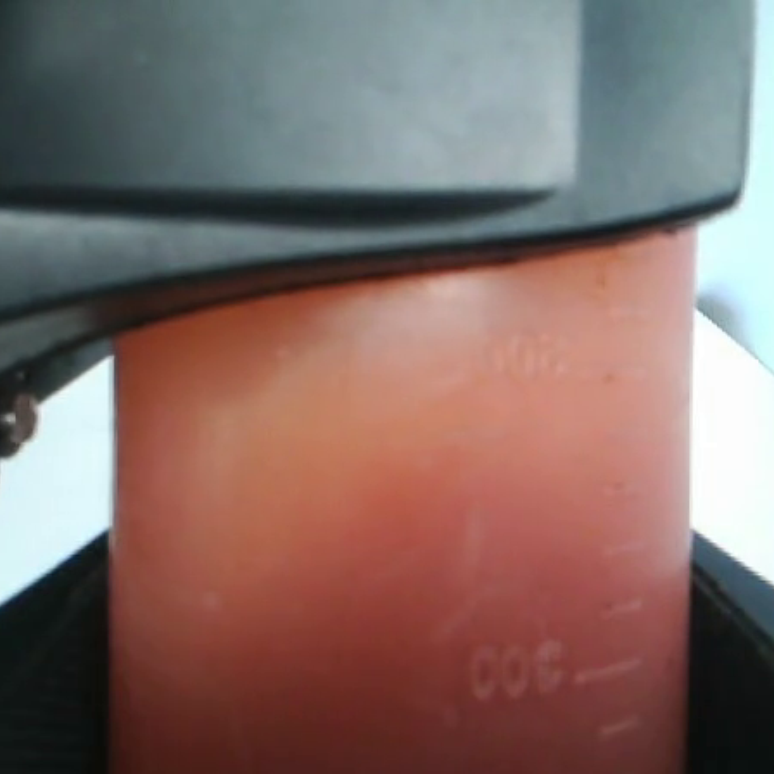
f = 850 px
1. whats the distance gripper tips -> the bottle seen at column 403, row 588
4.7 centimetres
